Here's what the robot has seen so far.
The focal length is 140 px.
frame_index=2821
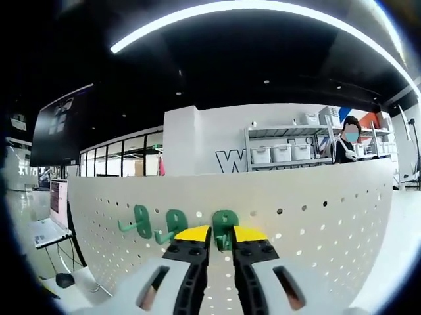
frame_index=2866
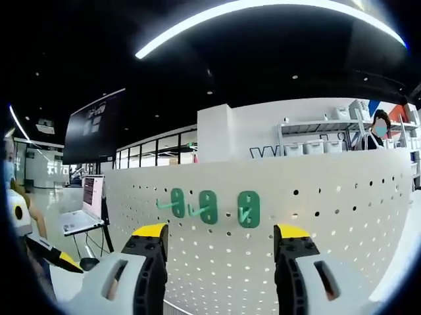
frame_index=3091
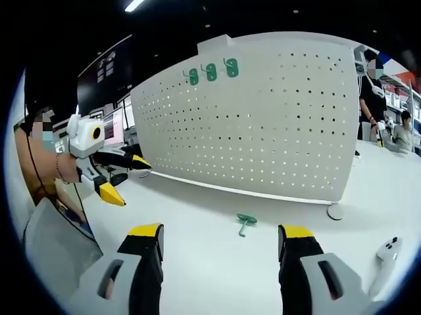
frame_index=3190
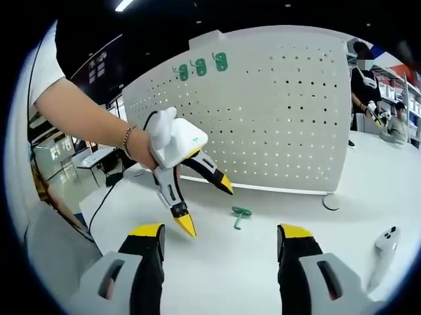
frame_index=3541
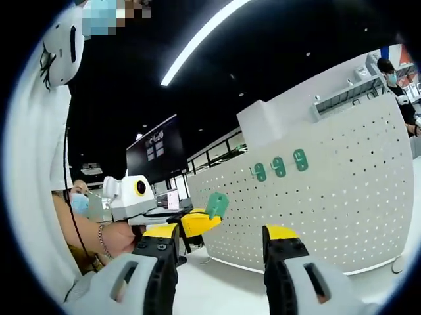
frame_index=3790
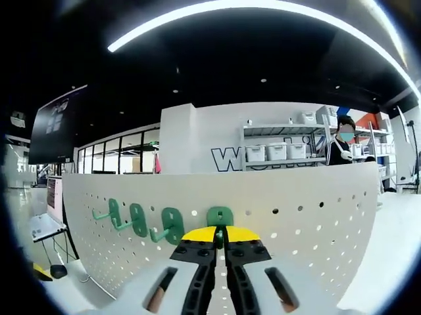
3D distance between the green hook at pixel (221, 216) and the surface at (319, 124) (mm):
2608
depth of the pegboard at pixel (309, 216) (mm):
108
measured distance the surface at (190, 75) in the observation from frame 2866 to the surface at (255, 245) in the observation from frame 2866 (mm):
2645
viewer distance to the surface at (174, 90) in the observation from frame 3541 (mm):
2267
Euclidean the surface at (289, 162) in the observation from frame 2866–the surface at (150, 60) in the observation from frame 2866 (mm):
2521
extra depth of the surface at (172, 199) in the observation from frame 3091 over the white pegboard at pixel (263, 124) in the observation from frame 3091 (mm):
106
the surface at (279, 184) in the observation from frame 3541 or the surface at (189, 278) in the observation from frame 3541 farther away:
surface at (189, 278) in the observation from frame 3541
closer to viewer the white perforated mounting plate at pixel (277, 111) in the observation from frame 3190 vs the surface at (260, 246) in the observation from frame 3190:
surface at (260, 246) in the observation from frame 3190
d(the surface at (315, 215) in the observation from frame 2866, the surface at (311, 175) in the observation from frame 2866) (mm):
44
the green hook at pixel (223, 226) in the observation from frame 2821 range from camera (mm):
123
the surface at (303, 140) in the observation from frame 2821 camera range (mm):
2494
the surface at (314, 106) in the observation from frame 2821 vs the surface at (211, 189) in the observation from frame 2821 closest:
surface at (211, 189) in the observation from frame 2821
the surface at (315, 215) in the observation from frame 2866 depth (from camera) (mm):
115
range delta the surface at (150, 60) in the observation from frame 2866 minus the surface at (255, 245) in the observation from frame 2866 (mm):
1492
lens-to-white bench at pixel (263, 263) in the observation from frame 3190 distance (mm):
171
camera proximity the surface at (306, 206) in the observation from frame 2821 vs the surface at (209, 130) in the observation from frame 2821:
surface at (306, 206) in the observation from frame 2821
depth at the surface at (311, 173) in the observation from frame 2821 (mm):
113
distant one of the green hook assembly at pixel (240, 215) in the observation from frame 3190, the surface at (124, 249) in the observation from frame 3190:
green hook assembly at pixel (240, 215) in the observation from frame 3190
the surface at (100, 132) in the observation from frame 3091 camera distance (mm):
193
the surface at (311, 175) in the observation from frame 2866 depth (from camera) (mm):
122
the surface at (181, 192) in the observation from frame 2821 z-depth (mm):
135
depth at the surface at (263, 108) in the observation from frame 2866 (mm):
2598
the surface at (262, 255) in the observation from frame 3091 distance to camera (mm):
192
